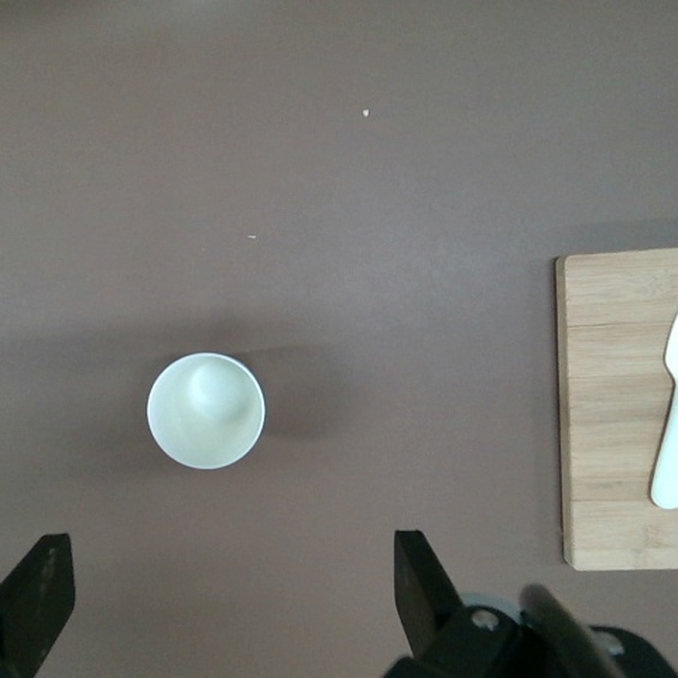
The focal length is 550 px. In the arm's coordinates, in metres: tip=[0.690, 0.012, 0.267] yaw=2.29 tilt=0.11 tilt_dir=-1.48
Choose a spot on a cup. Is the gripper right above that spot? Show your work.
Cup: pixel (206, 403)
Spot straight below the gripper: (282, 399)
Error right in the picture ≈ -0.060 m
Error up in the picture ≈ -0.003 m
Picture right, in the arm's axes = (cos(yaw), sin(yaw)) = (cos(2.29), sin(2.29)) = (-0.659, 0.752)
Picture up, in the arm's axes = (-sin(yaw), cos(yaw)) = (-0.752, -0.659)
Move = error right × picture right + error up × picture up = -0.060 × (-0.659, 0.752) + (-0.003) × (-0.752, -0.659) = (0.042, -0.043) m
Target = tip + move = (0.690, 0.012) + (0.042, -0.043) = (0.732, -0.031) m
Distance to move = √(0.042² + (-0.043)²) = 0.060 m
Lined up (within 0.02 m)? 0.060 ≥ 0.02, so no
